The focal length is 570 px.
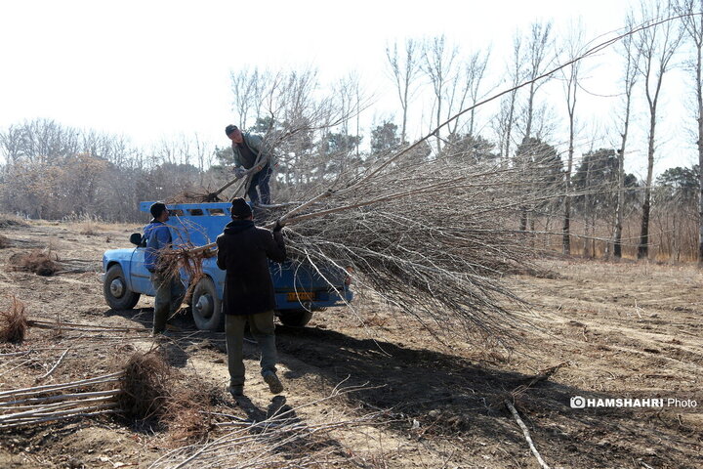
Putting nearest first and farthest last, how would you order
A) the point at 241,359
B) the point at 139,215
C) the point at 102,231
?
the point at 241,359, the point at 102,231, the point at 139,215

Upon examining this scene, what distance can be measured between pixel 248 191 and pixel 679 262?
19167 millimetres

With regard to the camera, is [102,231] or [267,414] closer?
[267,414]

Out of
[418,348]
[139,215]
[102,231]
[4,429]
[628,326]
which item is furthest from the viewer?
[139,215]

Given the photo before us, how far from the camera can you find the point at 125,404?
14.7 feet

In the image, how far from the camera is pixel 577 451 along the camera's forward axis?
3842mm

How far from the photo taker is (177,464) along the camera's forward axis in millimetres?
3291

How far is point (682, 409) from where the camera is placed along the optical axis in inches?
178

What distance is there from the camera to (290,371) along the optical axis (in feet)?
19.0

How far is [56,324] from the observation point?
7.13 metres

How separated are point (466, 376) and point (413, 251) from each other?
1329 millimetres

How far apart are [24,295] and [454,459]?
352 inches

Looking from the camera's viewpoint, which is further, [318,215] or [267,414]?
[318,215]

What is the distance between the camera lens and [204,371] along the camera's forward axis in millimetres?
5777

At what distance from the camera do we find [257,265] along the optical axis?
5.14 m

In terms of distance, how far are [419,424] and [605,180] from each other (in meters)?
3.00

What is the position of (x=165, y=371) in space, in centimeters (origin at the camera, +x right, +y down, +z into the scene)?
(-154, 114, 473)

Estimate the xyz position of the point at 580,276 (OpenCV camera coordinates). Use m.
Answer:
(6.01, 1.09, 14.99)

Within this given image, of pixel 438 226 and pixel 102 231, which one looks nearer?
pixel 438 226

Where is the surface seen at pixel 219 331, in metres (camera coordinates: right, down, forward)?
(-1.69, 1.24, 7.28)

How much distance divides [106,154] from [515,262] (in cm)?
6520

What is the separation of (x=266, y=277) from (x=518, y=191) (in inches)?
110

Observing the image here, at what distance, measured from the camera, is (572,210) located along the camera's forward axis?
6.60m
